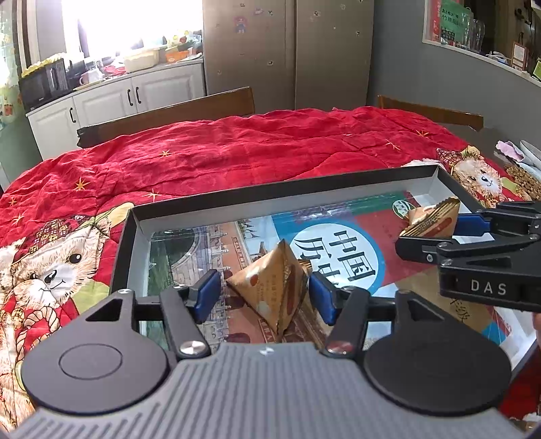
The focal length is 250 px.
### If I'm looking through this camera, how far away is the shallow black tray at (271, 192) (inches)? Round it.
about 8 in

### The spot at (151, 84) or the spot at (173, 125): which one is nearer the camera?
the spot at (173, 125)

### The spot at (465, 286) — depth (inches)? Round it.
about 4 in

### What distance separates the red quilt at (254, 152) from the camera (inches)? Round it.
about 13 in

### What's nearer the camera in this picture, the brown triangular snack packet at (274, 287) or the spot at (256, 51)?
the brown triangular snack packet at (274, 287)

